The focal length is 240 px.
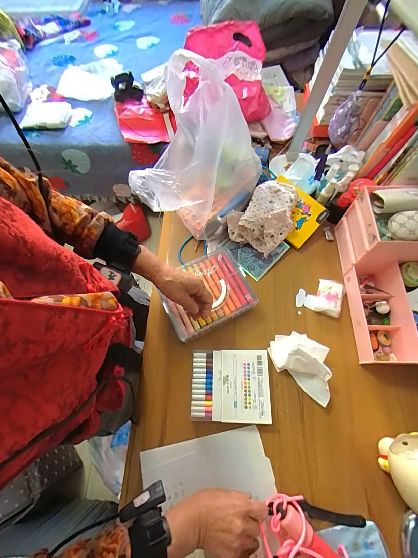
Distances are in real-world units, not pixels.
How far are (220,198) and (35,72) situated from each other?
1.58m

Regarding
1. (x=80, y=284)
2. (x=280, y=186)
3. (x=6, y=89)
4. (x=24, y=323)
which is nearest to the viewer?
(x=24, y=323)

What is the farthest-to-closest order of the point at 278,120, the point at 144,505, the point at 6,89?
the point at 6,89 > the point at 278,120 > the point at 144,505

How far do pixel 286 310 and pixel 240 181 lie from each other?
1.101 feet

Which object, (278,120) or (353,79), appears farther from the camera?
(278,120)

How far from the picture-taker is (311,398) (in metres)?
0.52

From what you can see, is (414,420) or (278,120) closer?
(414,420)

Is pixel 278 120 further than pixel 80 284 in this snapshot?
Yes

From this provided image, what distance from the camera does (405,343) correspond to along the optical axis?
0.52 metres

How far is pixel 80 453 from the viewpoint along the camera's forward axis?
1113mm

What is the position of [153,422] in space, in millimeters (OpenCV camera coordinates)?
(-117, 303, 519)

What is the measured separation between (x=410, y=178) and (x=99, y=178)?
1.36 metres

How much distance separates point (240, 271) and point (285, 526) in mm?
476

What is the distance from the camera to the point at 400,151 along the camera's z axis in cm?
54.6

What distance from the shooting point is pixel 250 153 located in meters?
0.57

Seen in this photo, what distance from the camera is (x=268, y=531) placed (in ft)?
1.42

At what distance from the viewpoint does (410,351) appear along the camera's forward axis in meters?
0.52

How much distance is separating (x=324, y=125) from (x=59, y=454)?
5.275 feet

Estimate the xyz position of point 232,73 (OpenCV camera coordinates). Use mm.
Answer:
(70, -622, 742)

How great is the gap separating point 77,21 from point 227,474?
87.72 inches

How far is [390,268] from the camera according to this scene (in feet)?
1.80

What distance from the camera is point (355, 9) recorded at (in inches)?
17.08

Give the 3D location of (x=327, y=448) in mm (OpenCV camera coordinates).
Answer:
(235, 336, 485)
